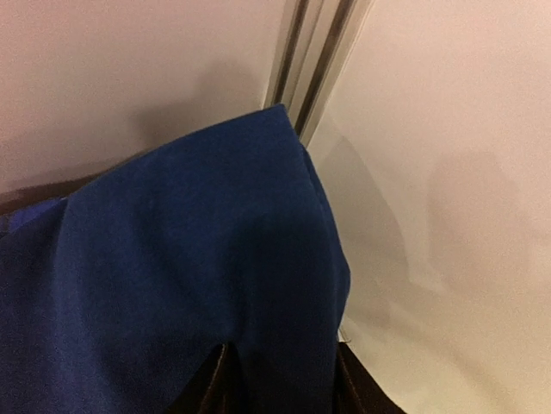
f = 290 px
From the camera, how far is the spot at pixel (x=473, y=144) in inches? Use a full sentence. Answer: From the look of it, the spot at pixel (x=473, y=144) is 3.9 inches from the camera.
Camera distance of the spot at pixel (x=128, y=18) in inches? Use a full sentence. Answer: The z-distance from the camera to the spot at pixel (x=128, y=18) is 3.9 inches.
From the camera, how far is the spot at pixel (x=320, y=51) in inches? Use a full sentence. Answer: Relative to the camera, the spot at pixel (x=320, y=51) sits at a depth of 5.9 inches.
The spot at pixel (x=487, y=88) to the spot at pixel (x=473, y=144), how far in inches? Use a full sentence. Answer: The Euclidean distance from the spot at pixel (x=487, y=88) to the spot at pixel (x=473, y=144) measures 1.0 inches.
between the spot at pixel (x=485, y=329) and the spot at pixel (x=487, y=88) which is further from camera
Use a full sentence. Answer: From the camera's viewpoint, the farther of the spot at pixel (x=485, y=329) and the spot at pixel (x=487, y=88) is the spot at pixel (x=485, y=329).
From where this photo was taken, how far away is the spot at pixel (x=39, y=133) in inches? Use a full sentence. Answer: From the lens, the spot at pixel (x=39, y=133) is about 4.8 inches away.
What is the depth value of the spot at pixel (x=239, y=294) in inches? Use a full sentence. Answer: In camera coordinates, the spot at pixel (x=239, y=294) has a depth of 3.4 inches.
